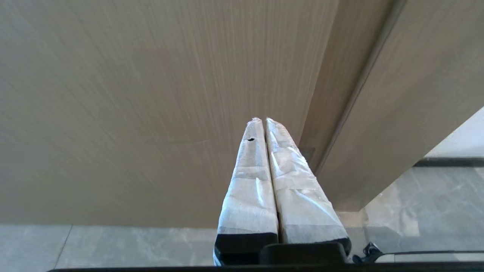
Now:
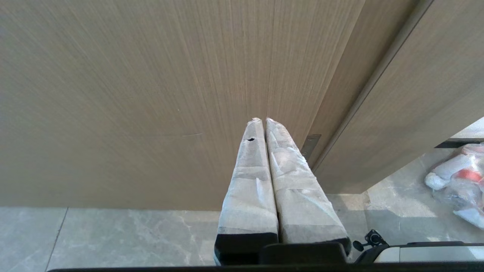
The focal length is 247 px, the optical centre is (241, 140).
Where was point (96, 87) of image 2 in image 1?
[121, 96]
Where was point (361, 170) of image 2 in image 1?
[356, 185]
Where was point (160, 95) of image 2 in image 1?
[174, 103]
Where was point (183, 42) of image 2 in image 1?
[196, 58]
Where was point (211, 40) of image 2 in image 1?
[218, 55]
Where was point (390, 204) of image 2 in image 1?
[388, 221]
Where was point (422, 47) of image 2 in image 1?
[392, 65]
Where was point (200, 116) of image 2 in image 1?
[206, 123]
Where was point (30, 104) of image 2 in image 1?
[63, 112]
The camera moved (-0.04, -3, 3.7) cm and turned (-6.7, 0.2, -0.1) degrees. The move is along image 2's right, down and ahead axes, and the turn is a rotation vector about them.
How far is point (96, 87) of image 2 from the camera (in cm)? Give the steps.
Match in image 1: (121, 96)
Lens distortion: small
Without the rotation = (121, 96) rotated by (6.7, -0.2, 0.1) degrees = (117, 65)
Parallax in y = 65 - 87 = -22 px
Pixels from centre = 65 - 140 = -75 px
Depth = (focal length * move down - pixels from centre * move ahead) / parallax = (247 * (-3) - (-75) * 3.7) / (-22) = (-741 - (-277.5)) / (-22) = -463.5 / (-22) = 21.1 cm
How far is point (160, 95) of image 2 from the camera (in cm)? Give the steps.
Match in image 1: (174, 103)
Lens distortion: small
Without the rotation = (174, 103) rotated by (6.7, -0.2, 0.1) degrees = (171, 73)
Parallax in y = 73 - 95 = -22 px
Pixels from centre = 73 - 140 = -67 px
Depth = (focal length * move down - pixels from centre * move ahead) / parallax = (247 * (-3) - (-67) * 3.7) / (-22) = (-741 - (-247.9)) / (-22) = -493.1 / (-22) = 22.4 cm
